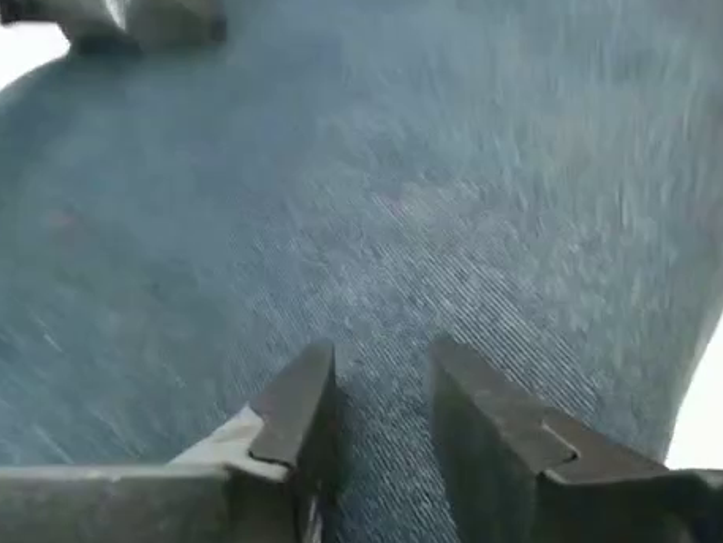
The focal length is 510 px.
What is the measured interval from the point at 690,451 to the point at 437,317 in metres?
0.091

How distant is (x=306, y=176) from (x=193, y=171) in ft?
0.132

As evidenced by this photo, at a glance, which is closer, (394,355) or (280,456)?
(280,456)

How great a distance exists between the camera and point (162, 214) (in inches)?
6.24

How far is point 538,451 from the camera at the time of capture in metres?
0.063

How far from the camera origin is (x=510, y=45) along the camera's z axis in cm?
17.5

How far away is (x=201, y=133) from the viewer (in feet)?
0.587

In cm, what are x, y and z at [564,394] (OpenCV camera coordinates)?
(4.2, 2.6, 11.0)

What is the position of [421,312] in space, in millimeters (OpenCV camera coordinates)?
(14, 10, 124)

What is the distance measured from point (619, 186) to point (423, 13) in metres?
0.098

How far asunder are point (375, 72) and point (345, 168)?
46mm

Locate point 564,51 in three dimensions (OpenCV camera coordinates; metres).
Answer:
(0.065, -0.071, 0.170)

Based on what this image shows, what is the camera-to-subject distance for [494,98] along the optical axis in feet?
0.540

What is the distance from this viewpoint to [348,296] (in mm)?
130

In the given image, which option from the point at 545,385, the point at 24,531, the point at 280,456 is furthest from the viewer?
the point at 545,385

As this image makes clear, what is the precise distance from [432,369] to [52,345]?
0.103 meters

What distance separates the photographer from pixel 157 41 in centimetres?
20.6

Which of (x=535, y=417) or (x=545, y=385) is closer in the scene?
(x=535, y=417)

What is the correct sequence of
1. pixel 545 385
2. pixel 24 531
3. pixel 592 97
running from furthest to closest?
pixel 592 97, pixel 545 385, pixel 24 531

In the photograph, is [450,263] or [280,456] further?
[450,263]

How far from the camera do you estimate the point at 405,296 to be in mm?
127

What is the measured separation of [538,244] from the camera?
0.133m

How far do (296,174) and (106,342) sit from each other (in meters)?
0.074
